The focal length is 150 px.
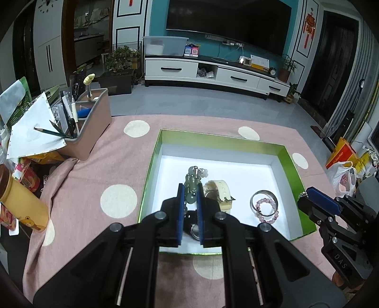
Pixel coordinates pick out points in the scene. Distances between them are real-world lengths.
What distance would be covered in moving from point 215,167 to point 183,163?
6.9 centimetres

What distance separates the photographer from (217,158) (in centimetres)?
31.5

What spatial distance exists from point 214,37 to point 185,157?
188.7cm

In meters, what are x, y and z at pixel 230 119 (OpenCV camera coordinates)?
(0.132, -0.098, 0.444)

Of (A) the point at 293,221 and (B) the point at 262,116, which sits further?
(B) the point at 262,116

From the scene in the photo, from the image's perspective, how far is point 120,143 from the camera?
0.326 m

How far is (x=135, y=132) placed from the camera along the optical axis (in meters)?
0.361

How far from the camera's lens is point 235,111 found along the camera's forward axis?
1.463 meters

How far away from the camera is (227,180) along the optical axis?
0.290m

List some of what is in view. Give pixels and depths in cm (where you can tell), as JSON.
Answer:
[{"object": "pale green jade pendant", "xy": [191, 187], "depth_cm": 12.3}, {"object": "green box", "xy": [213, 142], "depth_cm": 28.3}, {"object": "pink organizer bin", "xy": [91, 123], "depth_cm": 27.8}, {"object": "yellow bottle", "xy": [21, 203]}, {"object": "cream watch", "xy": [219, 189], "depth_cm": 20.2}, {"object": "dotted pink tablecloth", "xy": [90, 171], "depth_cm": 25.9}]

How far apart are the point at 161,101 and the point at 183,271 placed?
1447 mm

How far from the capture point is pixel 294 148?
405mm

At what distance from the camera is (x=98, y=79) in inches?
48.12

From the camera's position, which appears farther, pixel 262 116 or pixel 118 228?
pixel 262 116

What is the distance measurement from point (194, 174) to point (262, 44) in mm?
2217

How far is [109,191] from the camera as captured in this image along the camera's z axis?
23.8cm

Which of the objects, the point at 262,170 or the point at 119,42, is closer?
the point at 262,170

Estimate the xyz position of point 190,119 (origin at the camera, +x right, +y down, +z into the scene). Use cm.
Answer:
(0.4, -9.0, 41.8)
